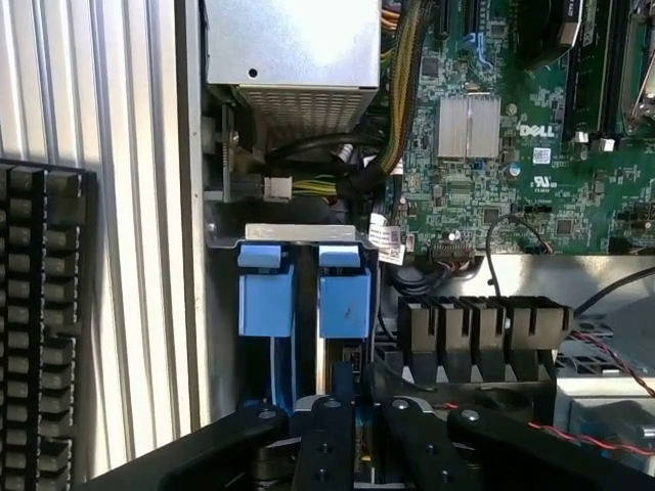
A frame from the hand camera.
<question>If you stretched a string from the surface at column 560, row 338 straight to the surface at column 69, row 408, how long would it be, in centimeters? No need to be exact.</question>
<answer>It comes to 35 cm.</answer>
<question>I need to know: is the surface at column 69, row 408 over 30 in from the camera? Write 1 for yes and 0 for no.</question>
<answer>0</answer>
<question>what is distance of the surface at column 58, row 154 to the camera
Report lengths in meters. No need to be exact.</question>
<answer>Approximately 0.30 m.</answer>
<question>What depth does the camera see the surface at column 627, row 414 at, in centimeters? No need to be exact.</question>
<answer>Somewhere near 19 cm.</answer>
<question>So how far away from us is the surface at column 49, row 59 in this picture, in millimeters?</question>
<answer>About 296 mm from the camera.</answer>
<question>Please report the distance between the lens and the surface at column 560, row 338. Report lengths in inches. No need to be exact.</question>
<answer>That's 9 in.</answer>
